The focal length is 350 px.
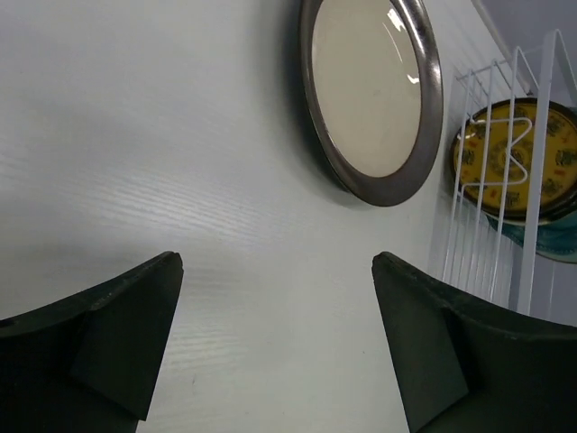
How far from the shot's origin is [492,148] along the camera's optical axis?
17.45 inches

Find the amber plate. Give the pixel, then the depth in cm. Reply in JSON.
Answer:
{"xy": [523, 159], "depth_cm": 42.8}

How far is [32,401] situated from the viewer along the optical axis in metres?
0.07

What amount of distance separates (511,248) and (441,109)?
0.43m

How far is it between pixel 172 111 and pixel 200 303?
118mm

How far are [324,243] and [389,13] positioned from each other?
0.767ft

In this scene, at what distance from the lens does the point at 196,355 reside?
22.1cm

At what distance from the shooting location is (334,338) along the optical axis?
31.5 cm

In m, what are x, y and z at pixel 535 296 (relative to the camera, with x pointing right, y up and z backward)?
(0.492, -0.150, -0.703)

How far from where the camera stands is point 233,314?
24.0 cm

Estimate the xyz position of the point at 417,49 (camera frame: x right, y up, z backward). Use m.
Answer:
(0.133, 0.180, -0.366)

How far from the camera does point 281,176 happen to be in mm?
267

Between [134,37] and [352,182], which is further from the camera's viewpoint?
[352,182]

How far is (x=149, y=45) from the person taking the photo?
7.73 inches

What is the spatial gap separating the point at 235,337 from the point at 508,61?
0.70 metres

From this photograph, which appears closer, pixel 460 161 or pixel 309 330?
pixel 309 330

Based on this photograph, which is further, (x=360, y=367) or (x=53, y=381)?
(x=360, y=367)

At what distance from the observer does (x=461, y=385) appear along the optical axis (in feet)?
0.25
